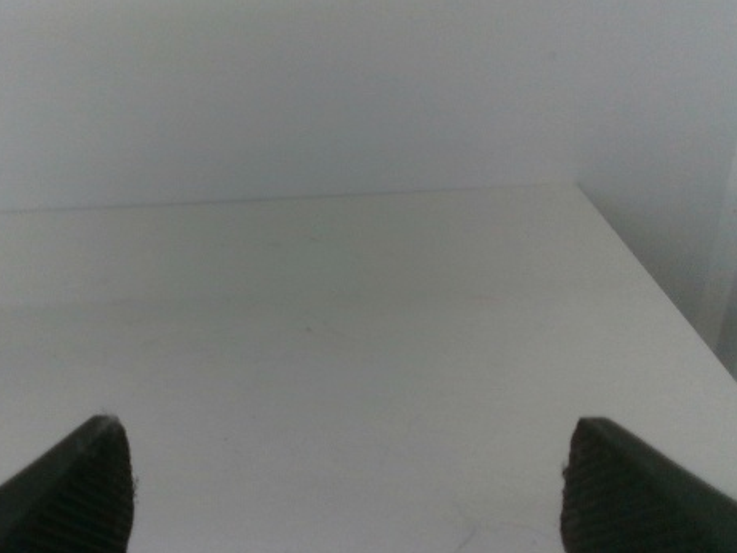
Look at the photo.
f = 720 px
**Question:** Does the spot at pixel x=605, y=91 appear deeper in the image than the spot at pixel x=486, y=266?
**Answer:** yes

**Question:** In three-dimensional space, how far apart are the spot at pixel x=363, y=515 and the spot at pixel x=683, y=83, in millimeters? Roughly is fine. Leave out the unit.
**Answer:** 480

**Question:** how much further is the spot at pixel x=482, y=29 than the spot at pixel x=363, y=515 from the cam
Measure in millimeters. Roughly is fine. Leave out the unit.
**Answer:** 263

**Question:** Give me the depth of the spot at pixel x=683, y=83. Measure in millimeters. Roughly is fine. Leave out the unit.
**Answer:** 627

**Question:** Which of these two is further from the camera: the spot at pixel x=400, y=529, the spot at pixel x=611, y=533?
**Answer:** spot at pixel x=400, y=529

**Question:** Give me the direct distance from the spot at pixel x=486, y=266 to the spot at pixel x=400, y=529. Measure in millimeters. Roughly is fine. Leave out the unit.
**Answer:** 256

